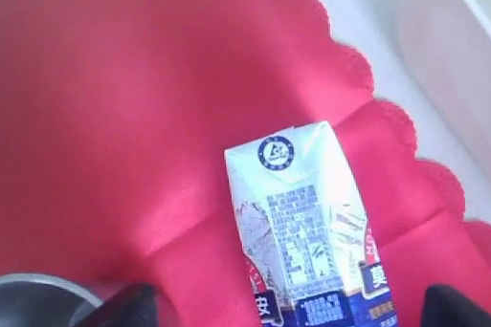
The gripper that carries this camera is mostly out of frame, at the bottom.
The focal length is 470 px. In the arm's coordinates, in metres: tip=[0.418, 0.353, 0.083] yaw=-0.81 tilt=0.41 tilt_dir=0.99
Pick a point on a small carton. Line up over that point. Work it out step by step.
Small carton: pixel (312, 316)
Spot straight below the gripper: (302, 287)
Offset right in the image ~ 0.004 m
Offset up in the image ~ -0.011 m
Image right, in the arm's axes = (cos(yaw), sin(yaw)) = (cos(-0.81), sin(-0.81)) = (0.689, -0.724)
Image up, in the arm's axes = (-sin(yaw), cos(yaw)) = (0.724, 0.689)
Move = offset right * image right + offset up * image up = 0.004 * (0.689, -0.724) + (-0.011) * (0.724, 0.689) = (-0.005, -0.010) m
Goal = tip + move = (0.418, 0.353) + (-0.005, -0.010) = (0.413, 0.343) m
Distance to move = sqrt((-0.005)**2 + (-0.010)**2) = 0.011 m
Lined up before moving (within 0.02 m)? 0.011 < 0.02, so yes
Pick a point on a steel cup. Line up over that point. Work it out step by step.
Steel cup: pixel (26, 306)
Spot straight below the gripper: (302, 287)
Offset right in the image ~ -0.115 m
Offset up in the image ~ -0.015 m
Image right, in the arm's axes = (cos(yaw), sin(yaw)) = (cos(-0.81), sin(-0.81)) = (0.689, -0.724)
Image up, in the arm's axes = (-sin(yaw), cos(yaw)) = (0.724, 0.689)
Move = offset right * image right + offset up * image up = -0.115 * (0.689, -0.724) + (-0.015) * (0.724, 0.689) = (-0.090, 0.073) m
Goal = tip + move = (0.418, 0.353) + (-0.090, 0.073) = (0.328, 0.426) m
Distance to move = sqrt((-0.090)**2 + 0.073**2) = 0.116 m
Lined up before moving (within 0.02 m)? 0.116 >= 0.02, so no
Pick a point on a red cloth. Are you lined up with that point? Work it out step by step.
Red cloth: pixel (98, 130)
Spot straight below the gripper: (302, 287)
Offset right in the image ~ -0.101 m
Offset up in the image ~ 0.063 m
Image right, in the arm's axes = (cos(yaw), sin(yaw)) = (cos(-0.81), sin(-0.81)) = (0.689, -0.724)
Image up, in the arm's axes = (-sin(yaw), cos(yaw)) = (0.724, 0.689)
Move = offset right * image right + offset up * image up = -0.101 * (0.689, -0.724) + 0.063 * (0.724, 0.689) = (-0.024, 0.117) m
Goal = tip + move = (0.418, 0.353) + (-0.024, 0.117) = (0.394, 0.470) m
Distance to move = sqrt((-0.024)**2 + 0.117**2) = 0.119 m
Lined up (within 0.02 m)? 0.119 >= 0.02, so no
